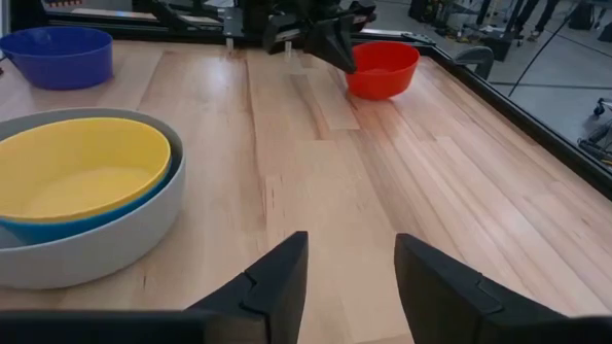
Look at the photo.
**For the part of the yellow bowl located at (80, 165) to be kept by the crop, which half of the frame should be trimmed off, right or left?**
right

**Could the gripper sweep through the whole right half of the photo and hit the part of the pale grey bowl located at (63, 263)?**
no

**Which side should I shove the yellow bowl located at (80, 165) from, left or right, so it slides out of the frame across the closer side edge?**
right

